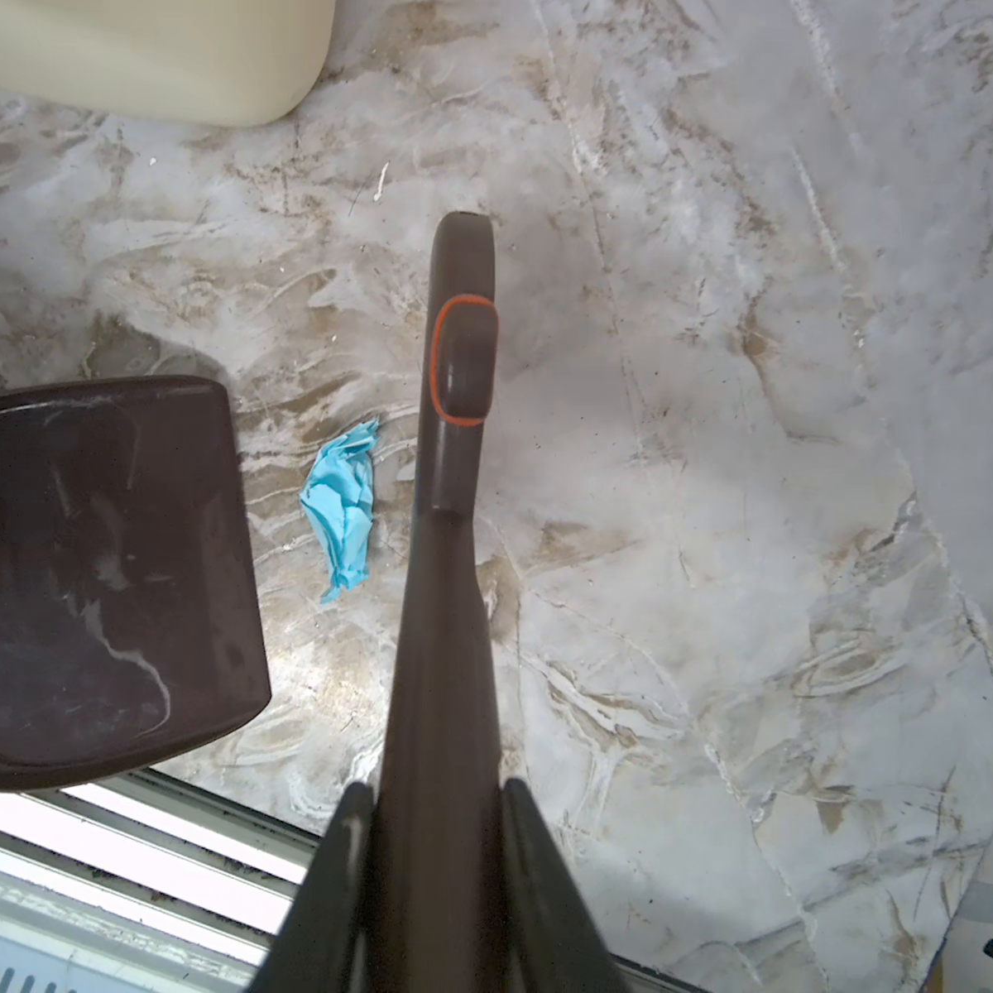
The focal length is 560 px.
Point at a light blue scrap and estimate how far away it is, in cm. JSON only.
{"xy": [334, 498], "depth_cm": 28.0}
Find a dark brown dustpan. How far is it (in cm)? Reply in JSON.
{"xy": [47, 615], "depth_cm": 23.5}
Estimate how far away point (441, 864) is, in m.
0.075
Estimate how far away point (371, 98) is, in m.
0.278
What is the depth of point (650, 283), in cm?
29.8
